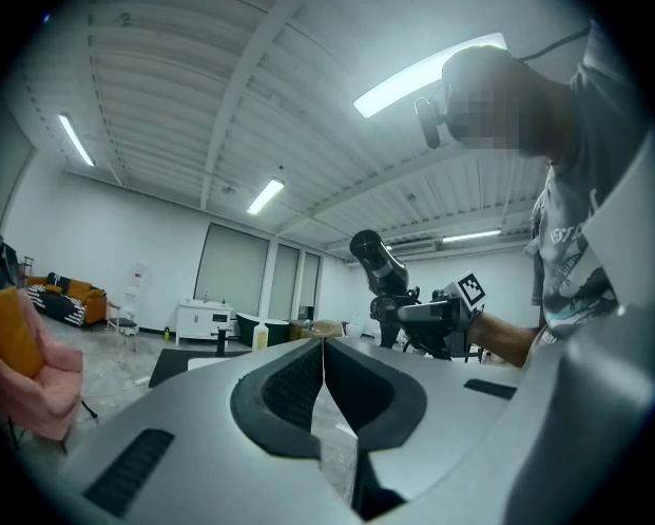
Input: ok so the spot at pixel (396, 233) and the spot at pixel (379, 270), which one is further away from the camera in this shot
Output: The spot at pixel (396, 233).
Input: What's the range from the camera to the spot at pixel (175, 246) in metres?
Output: 2.45 m.
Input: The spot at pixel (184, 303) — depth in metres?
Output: 2.18 m.
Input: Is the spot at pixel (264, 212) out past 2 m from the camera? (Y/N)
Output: Y.
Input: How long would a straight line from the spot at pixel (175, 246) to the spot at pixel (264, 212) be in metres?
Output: 2.00 m.
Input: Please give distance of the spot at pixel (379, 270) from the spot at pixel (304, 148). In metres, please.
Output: 1.93 m.
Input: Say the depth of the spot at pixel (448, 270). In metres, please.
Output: 3.76 m.
